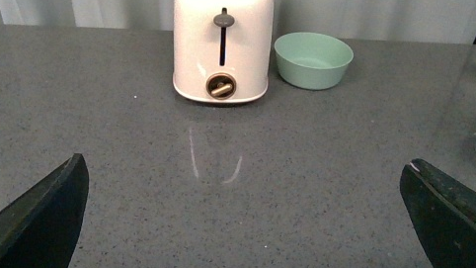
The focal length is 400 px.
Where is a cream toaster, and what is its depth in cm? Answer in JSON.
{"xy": [222, 18], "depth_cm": 45.2}
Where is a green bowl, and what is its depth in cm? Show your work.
Location: (301, 52)
Opposite edges: (277, 61), (351, 61)
Apparent span = 351 - 277 = 74 px
Actual span: about 11.4 cm
Depth = focal length * actual span / apparent span = 400 * 11.4 / 74 = 61.6 cm
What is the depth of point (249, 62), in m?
0.502
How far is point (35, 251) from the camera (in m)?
0.075
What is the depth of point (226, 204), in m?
0.404
